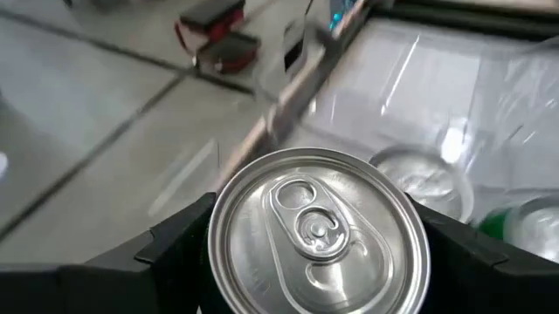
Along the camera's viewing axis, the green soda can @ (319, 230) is 8 cm out.
